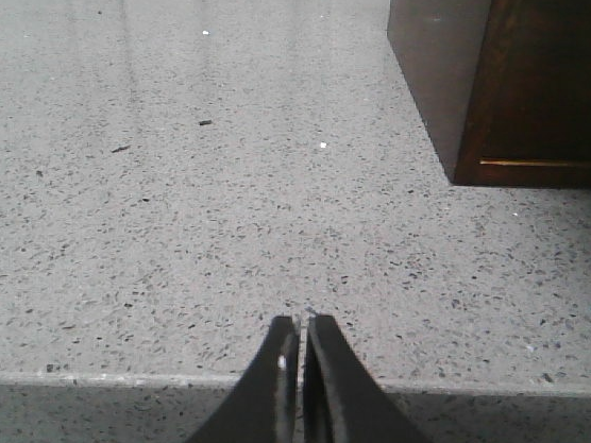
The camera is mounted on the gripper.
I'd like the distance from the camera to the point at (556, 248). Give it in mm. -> About 224 millimeters
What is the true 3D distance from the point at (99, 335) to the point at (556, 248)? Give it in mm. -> About 186 millimeters
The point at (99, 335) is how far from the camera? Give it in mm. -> About 187 millimeters
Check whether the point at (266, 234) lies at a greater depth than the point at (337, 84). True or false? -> False
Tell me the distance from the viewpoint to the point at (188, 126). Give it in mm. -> About 318 millimeters
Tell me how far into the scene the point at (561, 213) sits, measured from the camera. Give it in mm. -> About 244 millimeters
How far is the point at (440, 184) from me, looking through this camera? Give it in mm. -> About 265 millimeters
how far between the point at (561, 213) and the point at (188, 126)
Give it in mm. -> About 210 millimeters
